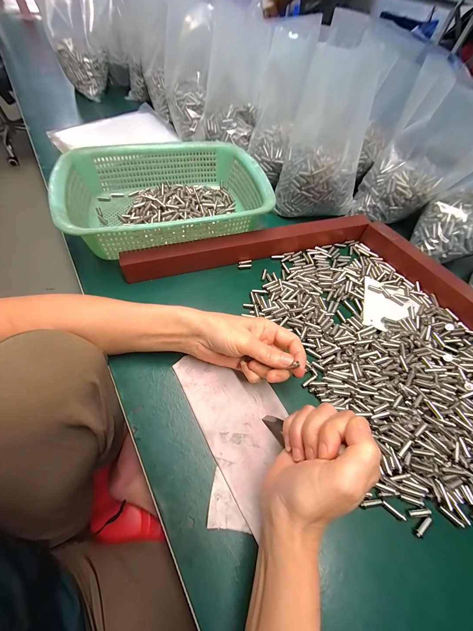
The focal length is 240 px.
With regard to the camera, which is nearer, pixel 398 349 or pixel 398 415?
pixel 398 415

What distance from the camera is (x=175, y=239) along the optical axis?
0.340m

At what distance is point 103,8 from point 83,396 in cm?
96.4

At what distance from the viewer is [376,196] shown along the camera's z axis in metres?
0.427

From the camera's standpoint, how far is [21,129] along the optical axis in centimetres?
176.8

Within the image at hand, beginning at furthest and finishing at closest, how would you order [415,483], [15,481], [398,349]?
[398,349] > [415,483] > [15,481]

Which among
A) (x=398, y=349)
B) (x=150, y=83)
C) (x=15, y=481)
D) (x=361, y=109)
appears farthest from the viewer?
(x=150, y=83)

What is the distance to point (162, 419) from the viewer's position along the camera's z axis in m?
0.256

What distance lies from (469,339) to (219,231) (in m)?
0.374

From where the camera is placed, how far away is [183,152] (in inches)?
16.95

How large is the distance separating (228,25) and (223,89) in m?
0.084

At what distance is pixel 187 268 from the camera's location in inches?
14.23

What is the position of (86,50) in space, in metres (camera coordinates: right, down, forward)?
(-0.387, -0.684, 0.615)

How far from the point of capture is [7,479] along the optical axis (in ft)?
0.620

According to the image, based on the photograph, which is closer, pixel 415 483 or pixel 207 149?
pixel 415 483

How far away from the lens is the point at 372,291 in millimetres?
364

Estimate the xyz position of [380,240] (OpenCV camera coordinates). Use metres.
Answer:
(0.237, -0.125, 0.403)

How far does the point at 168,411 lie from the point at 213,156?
0.441 m

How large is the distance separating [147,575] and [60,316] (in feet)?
1.309

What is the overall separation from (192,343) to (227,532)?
0.168 metres

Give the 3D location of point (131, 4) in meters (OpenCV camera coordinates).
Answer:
(-0.245, -0.726, 0.555)

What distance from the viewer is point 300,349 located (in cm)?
24.4
